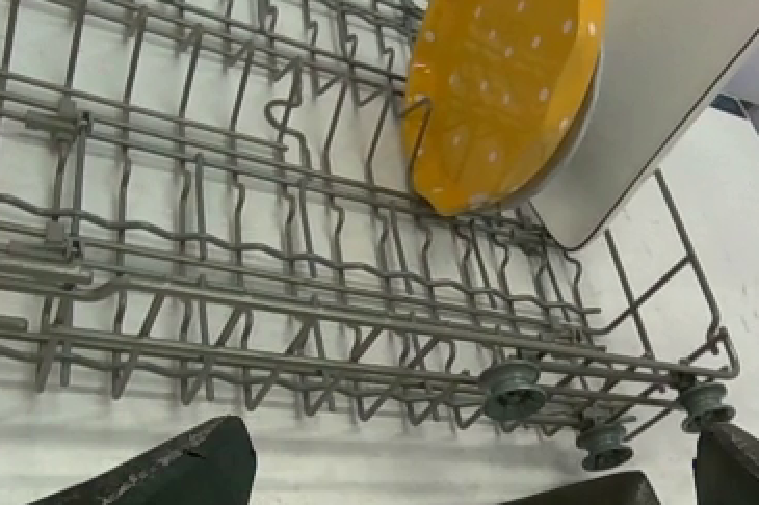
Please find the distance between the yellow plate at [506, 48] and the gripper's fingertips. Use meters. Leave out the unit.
0.386
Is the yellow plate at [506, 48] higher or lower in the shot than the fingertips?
higher
